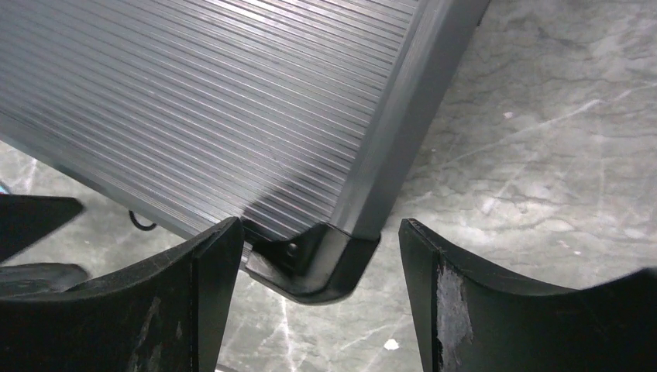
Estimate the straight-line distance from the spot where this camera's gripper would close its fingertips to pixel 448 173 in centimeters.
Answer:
10.8

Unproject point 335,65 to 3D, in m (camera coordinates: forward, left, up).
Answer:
(0.125, 0.000, 0.044)

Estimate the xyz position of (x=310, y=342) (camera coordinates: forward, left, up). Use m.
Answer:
(0.271, 0.020, -0.128)

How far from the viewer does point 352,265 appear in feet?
0.469

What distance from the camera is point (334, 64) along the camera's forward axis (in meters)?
0.125

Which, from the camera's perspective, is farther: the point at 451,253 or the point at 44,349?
the point at 451,253

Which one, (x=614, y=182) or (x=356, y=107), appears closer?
(x=356, y=107)

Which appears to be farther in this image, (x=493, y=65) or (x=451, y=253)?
(x=493, y=65)

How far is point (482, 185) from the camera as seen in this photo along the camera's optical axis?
213 mm

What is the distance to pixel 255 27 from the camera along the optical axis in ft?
0.434

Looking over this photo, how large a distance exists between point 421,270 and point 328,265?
42 mm

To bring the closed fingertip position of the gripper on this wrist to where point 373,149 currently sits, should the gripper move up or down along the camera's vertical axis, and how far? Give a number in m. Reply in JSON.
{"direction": "up", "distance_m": 0.031}

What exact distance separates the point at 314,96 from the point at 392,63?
0.103ft

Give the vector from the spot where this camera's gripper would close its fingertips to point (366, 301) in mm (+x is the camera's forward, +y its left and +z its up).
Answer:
(101, -30, -69)

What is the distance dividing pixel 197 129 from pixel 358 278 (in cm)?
9.7

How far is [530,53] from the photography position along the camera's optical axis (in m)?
0.192

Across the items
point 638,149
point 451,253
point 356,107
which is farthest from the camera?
point 638,149

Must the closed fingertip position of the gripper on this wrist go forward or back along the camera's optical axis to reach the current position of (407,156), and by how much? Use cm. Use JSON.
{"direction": "back", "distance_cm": 2.2}

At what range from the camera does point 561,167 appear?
199 millimetres

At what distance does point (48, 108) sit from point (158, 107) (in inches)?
2.65

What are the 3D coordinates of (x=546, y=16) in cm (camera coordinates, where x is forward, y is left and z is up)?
(18.7, -11.9, 9.4)

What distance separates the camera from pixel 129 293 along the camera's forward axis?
0.068 meters

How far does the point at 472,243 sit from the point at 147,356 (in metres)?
0.199

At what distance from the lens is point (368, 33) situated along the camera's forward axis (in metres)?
0.120

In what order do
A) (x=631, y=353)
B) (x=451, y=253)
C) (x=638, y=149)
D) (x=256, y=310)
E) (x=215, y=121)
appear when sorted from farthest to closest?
(x=256, y=310), (x=638, y=149), (x=215, y=121), (x=451, y=253), (x=631, y=353)

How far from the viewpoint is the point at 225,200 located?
0.489 ft

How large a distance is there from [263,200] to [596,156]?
0.190 meters
